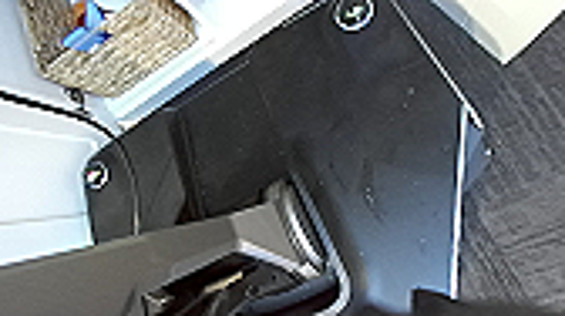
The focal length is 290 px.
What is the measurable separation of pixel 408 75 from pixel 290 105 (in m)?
0.168

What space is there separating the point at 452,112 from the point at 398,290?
0.757 feet

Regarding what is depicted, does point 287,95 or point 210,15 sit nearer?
point 287,95

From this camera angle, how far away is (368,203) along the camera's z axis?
38.5 cm

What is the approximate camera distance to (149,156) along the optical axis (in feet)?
1.781

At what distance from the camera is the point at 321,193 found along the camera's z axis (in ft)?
1.338

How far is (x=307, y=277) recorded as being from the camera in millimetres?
341

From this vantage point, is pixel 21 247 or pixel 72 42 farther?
pixel 72 42

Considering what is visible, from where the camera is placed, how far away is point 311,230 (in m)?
0.365

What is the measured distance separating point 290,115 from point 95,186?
1.346 feet

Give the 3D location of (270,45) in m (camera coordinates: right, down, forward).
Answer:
(-0.006, -0.192, 0.486)

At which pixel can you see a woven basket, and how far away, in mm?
(109, 45), 634 mm

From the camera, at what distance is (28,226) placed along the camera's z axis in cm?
50.8

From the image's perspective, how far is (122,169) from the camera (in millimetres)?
558

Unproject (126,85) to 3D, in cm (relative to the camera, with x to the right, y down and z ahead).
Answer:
(-39.2, -19.9, 77.4)

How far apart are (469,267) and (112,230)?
701mm

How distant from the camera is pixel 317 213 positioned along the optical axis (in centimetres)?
37.9

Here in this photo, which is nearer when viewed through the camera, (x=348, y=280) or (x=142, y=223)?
(x=348, y=280)
